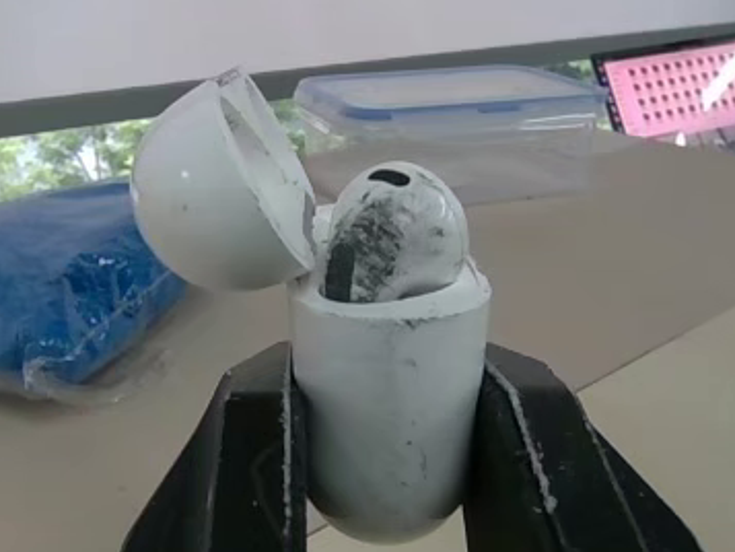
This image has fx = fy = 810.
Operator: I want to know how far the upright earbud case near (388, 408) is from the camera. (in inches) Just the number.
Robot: 3.0
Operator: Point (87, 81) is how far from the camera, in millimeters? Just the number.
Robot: 708
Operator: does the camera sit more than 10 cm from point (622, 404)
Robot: Yes.
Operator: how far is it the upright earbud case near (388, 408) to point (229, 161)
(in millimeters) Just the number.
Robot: 27
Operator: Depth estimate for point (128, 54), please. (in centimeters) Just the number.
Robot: 72.0
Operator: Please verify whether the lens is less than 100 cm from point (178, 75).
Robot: Yes.
